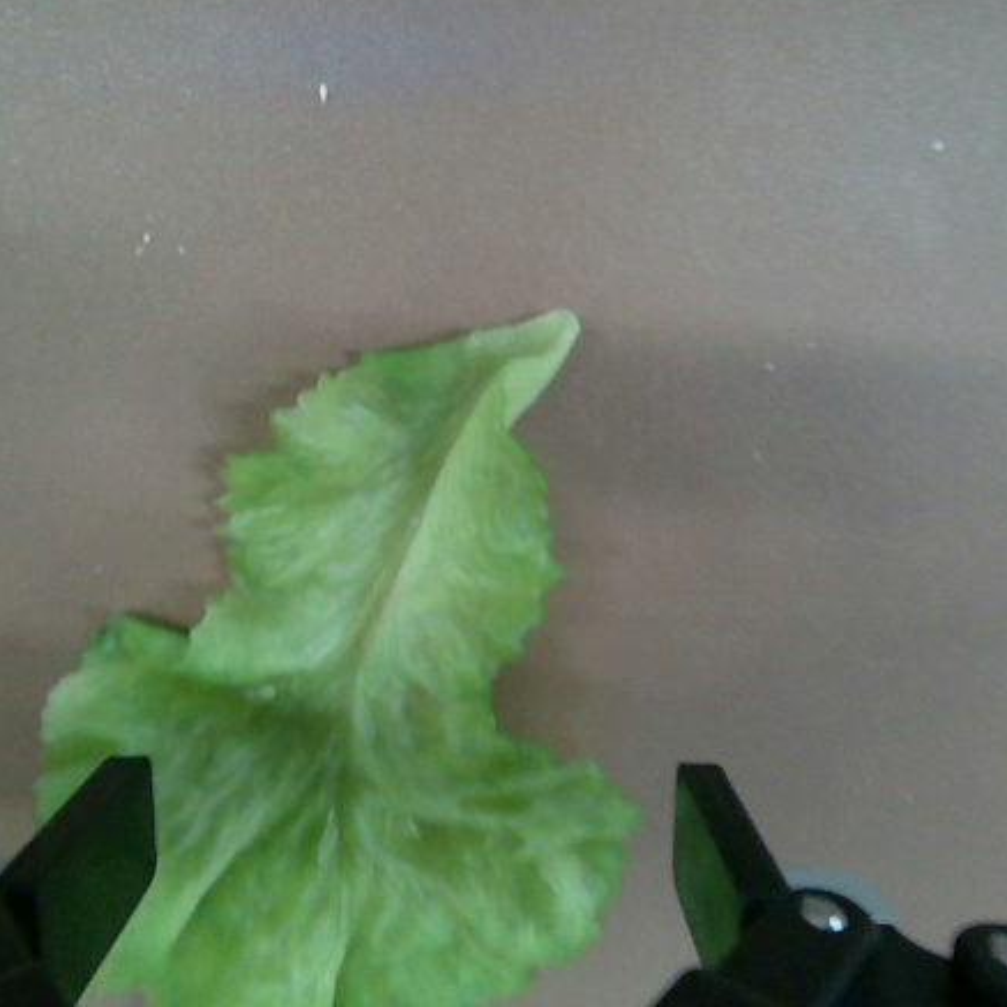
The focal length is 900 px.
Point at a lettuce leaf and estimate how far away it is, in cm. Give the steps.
Position in the image: (369, 851)
Endpoints: (44, 713), (513, 658)
Span in pixels = sqrt((513 - 44)**2 + (713 - 658)**2) = 472 px
True span ~ 8.6 cm
Depth = focal length * true span / span in pixels = 900 * 8.6 / 472 = 16.4 cm
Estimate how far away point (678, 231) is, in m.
0.162
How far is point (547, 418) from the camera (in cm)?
16.9
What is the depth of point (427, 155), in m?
0.154
